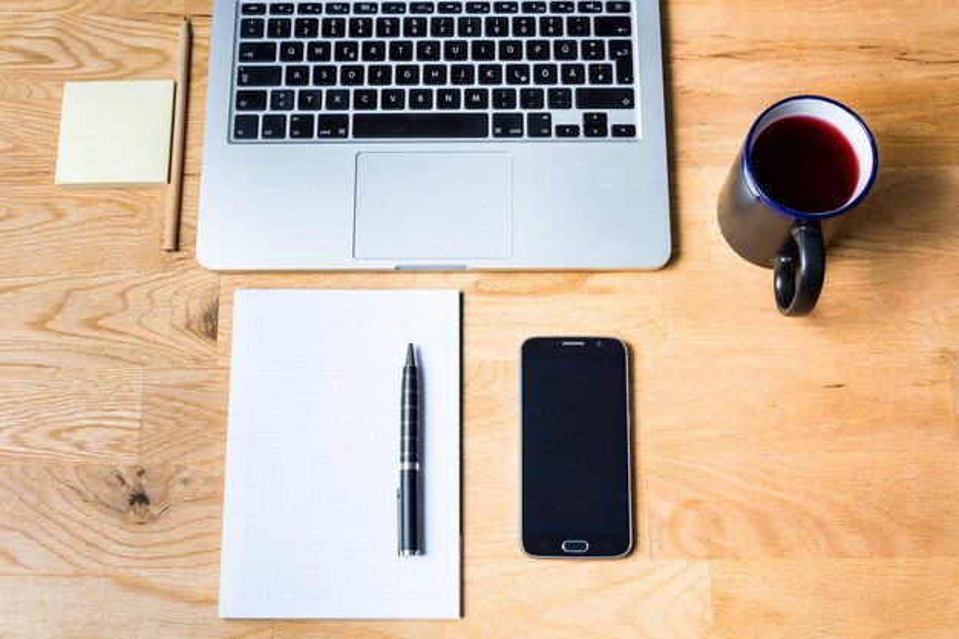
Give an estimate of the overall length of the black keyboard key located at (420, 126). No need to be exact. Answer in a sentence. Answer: The actual length of the black keyboard key located at (420, 126) is close to 9 centimetres.
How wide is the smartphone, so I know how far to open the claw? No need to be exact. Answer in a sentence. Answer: The smartphone is approximately 7 centimetres in width.
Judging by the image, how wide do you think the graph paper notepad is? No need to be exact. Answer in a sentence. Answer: The true width of the graph paper notepad is 15 centimetres.
